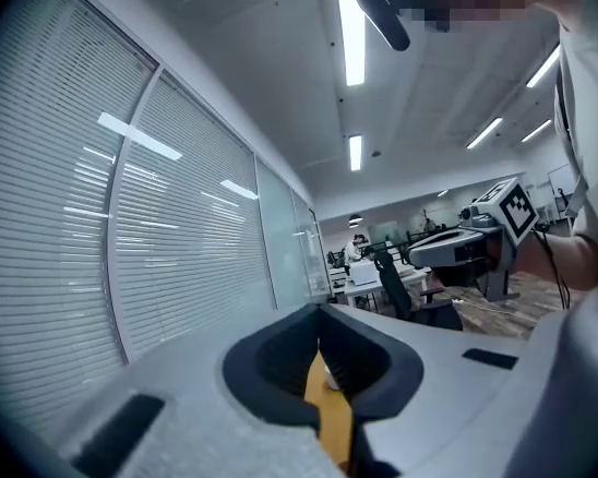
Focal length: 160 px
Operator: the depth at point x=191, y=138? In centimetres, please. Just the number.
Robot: 77.8
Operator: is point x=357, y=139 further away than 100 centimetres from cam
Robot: yes
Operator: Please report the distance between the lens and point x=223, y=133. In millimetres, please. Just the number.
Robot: 1086
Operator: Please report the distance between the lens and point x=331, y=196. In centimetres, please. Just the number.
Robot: 436.7
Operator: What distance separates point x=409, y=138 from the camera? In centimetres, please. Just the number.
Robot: 314.0
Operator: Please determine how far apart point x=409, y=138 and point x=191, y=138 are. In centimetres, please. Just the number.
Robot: 456.6
